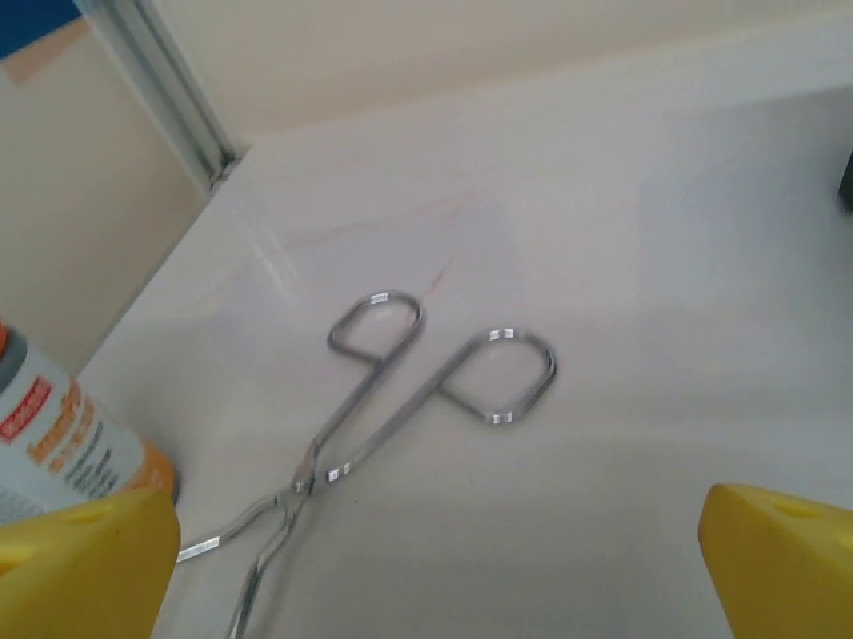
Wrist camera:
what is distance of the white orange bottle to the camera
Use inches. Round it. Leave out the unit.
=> 7
